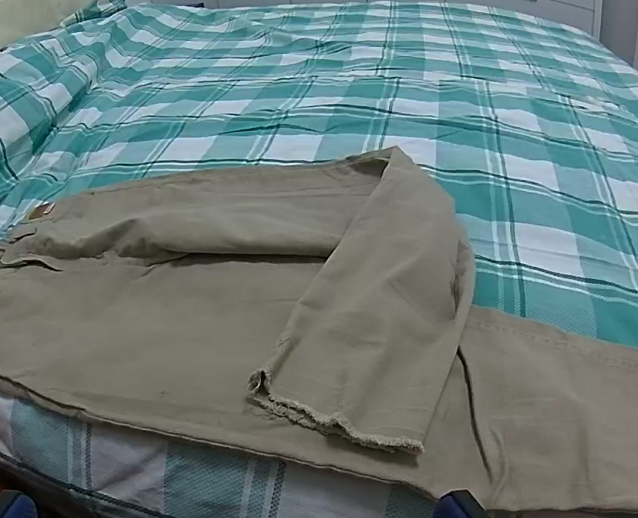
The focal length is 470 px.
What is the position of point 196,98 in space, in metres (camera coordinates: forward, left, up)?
(0.927, 0.243, 0.350)

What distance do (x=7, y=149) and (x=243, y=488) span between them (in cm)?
82.9

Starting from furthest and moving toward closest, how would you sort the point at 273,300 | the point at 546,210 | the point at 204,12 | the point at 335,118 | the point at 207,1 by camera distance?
the point at 207,1
the point at 204,12
the point at 335,118
the point at 546,210
the point at 273,300

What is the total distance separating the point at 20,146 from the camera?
803 mm

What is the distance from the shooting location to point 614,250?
49.5cm

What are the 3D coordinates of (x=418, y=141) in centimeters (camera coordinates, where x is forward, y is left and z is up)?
(68.4, -15.3, 18.1)

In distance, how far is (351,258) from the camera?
0.439m

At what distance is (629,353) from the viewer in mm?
375

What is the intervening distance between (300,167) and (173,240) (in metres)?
0.222

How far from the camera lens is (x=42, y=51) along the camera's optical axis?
37.28 inches

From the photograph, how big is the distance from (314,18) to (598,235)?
1.219m

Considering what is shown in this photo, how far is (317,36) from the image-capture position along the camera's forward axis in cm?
122.8

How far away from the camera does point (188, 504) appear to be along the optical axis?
1.033 feet

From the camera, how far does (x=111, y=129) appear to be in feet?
2.847

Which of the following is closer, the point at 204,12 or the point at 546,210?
the point at 546,210

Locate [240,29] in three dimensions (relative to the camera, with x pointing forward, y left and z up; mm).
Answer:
(1384, 218, 764)

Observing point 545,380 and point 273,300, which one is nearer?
point 545,380

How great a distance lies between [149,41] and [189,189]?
37.57 inches

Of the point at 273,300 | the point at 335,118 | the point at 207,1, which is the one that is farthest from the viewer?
the point at 207,1

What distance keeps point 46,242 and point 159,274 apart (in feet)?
0.610

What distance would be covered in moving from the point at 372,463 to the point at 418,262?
0.193 metres

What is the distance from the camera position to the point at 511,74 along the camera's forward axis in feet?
3.035

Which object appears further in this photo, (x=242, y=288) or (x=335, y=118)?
(x=335, y=118)
